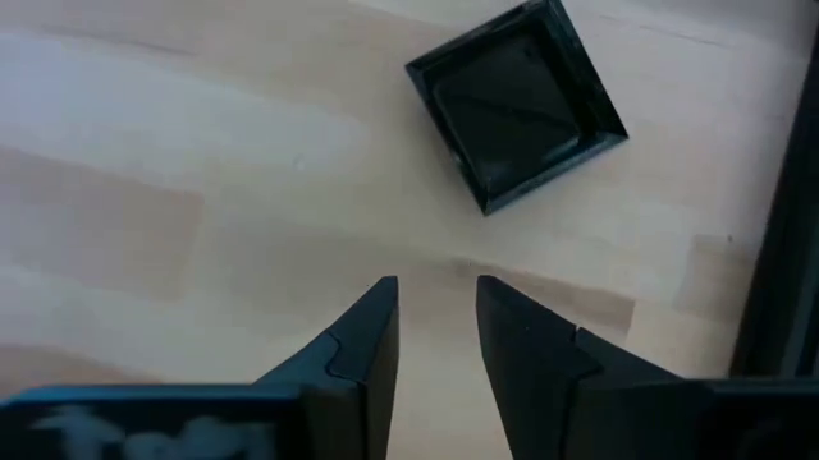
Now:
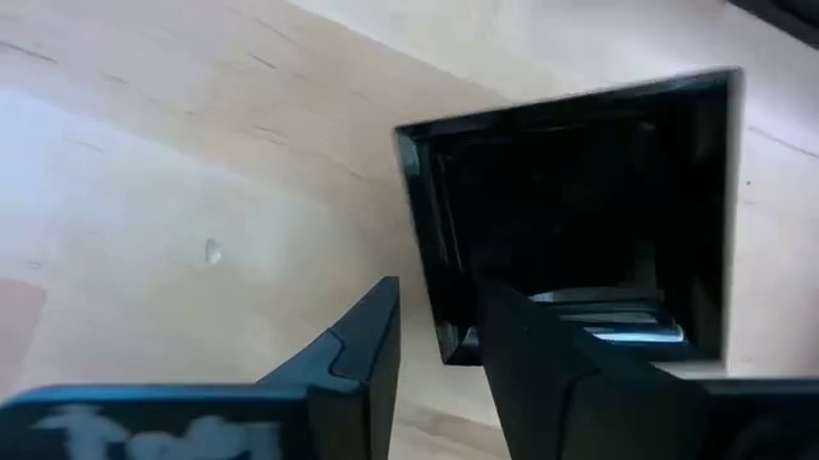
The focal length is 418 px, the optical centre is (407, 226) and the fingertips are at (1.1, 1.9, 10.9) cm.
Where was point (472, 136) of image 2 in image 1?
[449, 68]
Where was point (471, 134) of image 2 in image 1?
[448, 66]
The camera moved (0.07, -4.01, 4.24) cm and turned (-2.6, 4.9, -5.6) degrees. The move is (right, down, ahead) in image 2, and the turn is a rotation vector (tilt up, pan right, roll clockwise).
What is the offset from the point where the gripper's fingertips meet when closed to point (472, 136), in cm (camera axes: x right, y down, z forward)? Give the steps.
In image 1: (449, 68)
Lens distortion: small
With the camera's turn undone = (449, 68) rotated by (2.6, -4.9, 5.6) degrees = (430, 50)
Shift in y = 50 - 136 = -86 px
Pixels from centre = 50 - 226 = -176 px
Depth = (focal length × move down - pixels from centre × move ahead) / shift = (418 × (-4.01) - (-176) × 4.24) / (-86) = (-1676.18 - (-746.24)) / (-86) = -929.94 / (-86) = 10.8 cm
Right of the camera = (x - centre x) × depth / focal length = (472 - 407) × 10.8 / 418 = 1.7 cm
Down from the camera = (y - centre y) × depth / focal length = (136 - 226) × 10.8 / 418 = -2.3 cm
Offset = (right, down, depth) - fingertips = (1.7, -2.3, 10.8) - (1.1, 1.9, 10.9) = (0.6, -4.2, -0.1) cm
Between the fingers? no
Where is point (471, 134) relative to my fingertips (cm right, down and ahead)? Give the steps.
In image 1: (448, 66)
Lens distortion: small
With the camera's turn undone = (448, 66) rotated by (2.6, -4.9, 5.6) degrees = (429, 48)
Shift in y = 48 - 134 = -86 px
Pixels from centre = 48 - 226 = -178 px
Depth = (focal length × move down - pixels from centre × move ahead) / shift = (418 × (-4.01) - (-178) × 4.24) / (-86) = (-1676.18 - (-754.72)) / (-86) = -921.46 / (-86) = 10.7 cm
Right of the camera = (x - centre x) × depth / focal length = (471 - 407) × 10.7 / 418 = 1.6 cm
Down from the camera = (y - centre y) × depth / focal length = (134 - 226) × 10.7 / 418 = -2.4 cm
Offset = (right, down, depth) - fingertips = (1.6, -2.4, 10.7) - (1.1, 1.9, 10.9) = (0.5, -4.3, -0.2) cm
Between the fingers? no
